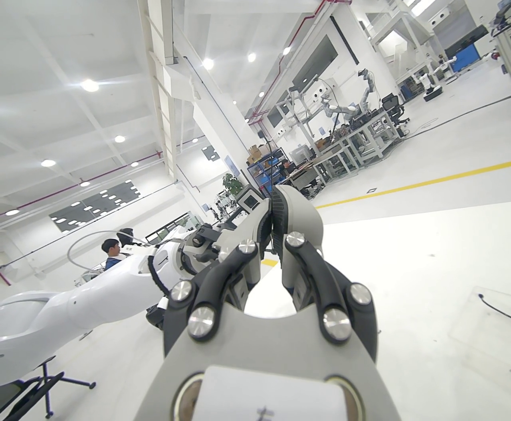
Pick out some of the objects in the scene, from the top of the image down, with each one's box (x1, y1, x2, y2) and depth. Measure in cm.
- blue screen: [452, 44, 480, 72]; 528.7 cm
- metal workbench: [345, 110, 400, 166]; 379.7 cm
- metal workbench: [313, 142, 360, 185]; 434.9 cm

